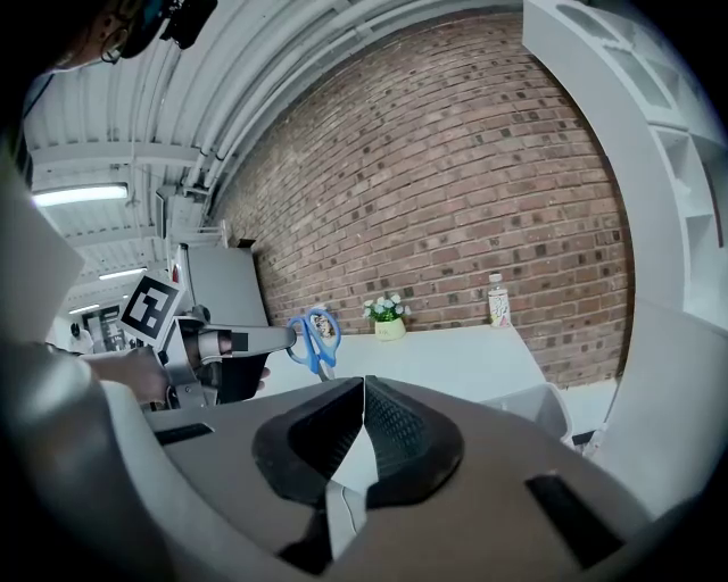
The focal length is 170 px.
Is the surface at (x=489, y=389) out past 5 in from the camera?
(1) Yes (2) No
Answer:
(1) Yes
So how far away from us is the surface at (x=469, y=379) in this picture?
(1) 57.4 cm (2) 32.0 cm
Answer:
(2) 32.0 cm
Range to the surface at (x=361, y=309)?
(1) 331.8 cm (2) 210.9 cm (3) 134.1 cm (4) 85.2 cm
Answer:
(4) 85.2 cm
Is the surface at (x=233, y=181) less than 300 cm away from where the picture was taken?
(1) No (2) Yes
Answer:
(2) Yes
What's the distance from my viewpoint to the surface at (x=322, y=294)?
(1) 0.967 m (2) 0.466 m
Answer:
(1) 0.967 m
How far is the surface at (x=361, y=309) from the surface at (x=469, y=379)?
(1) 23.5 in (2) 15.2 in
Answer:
(1) 23.5 in
